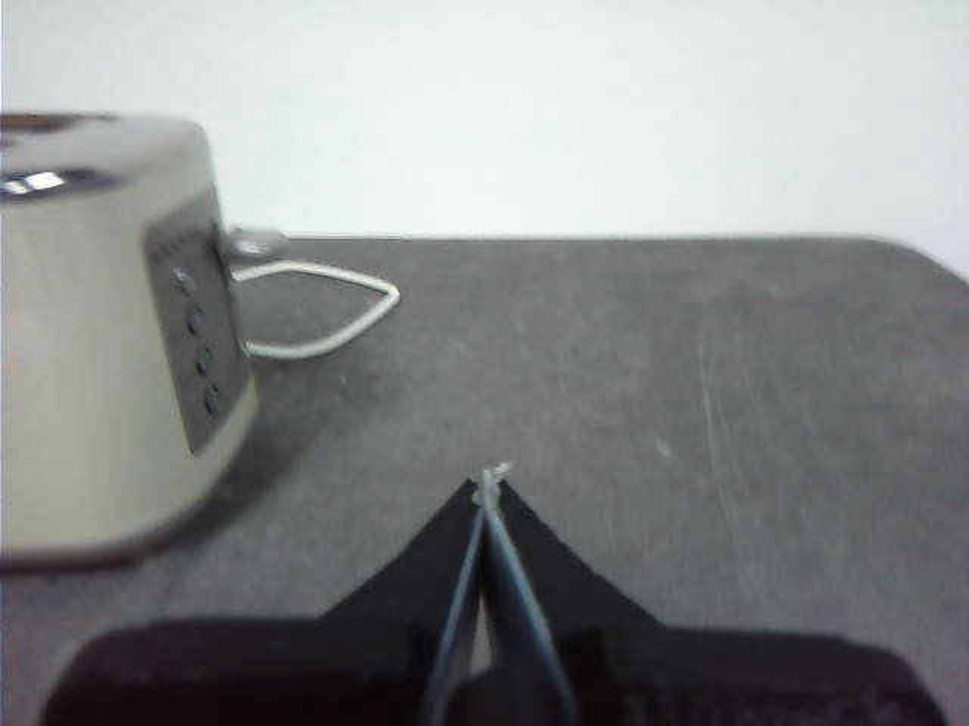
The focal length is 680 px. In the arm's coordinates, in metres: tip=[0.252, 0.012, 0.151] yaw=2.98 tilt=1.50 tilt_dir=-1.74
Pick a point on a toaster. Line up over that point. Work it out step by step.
Toaster: at (106, 335)
Spot straight below the gripper: below the picture
Gap right in the picture ≈ -0.148 m
Gap up in the picture ≈ 0.133 m
Picture right, in the arm's axes = (cos(yaw), sin(yaw)) = (cos(2.98), sin(2.98)) = (-0.987, 0.161)
Picture up, in the arm's axes = (-sin(yaw), cos(yaw)) = (-0.161, -0.987)
Move = gap right · picture right + gap up · picture up = -0.148 · (-0.987, 0.161) + 0.133 · (-0.161, -0.987) = (0.125, -0.155) m
Target = tip + move = (0.252, 0.012) + (0.125, -0.155) = (0.377, -0.143) m
Length of the move = √(0.125² + (-0.155)²) = 0.199 m
Lined up already (within 0.02 m)? 0.199 ≥ 0.02, so no
